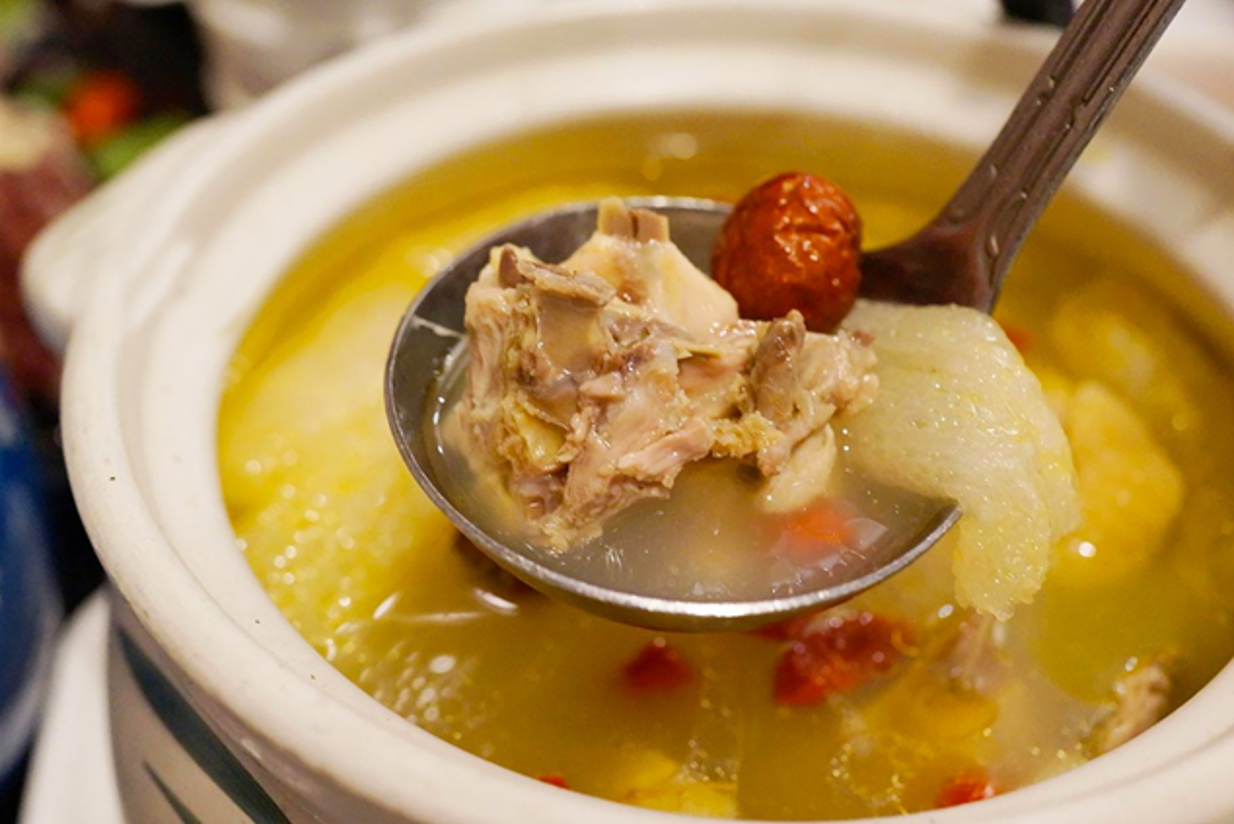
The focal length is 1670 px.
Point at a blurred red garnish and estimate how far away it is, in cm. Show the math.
Location: (837, 657)
Edges: (775, 686), (906, 626)
Apparent size = √((906 − 775)² + (686 − 626)²) = 144 px
Physical size ≈ 2.3 cm
Distance from the camera = focal length × physical size / apparent size = 1670 × 2.3 / 144 = 26.7 cm
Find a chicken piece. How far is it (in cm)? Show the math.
Location: (639, 380)
Edges: (468, 369), (872, 392)
Apparent size = √((872 − 468)² + (392 − 369)²) = 405 px
Physical size ≈ 5.9 cm
Distance from the camera = focal length × physical size / apparent size = 1670 × 5.9 / 405 = 24.3 cm
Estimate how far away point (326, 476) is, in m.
0.28
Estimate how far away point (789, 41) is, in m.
0.33
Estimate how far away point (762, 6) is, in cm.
32.3
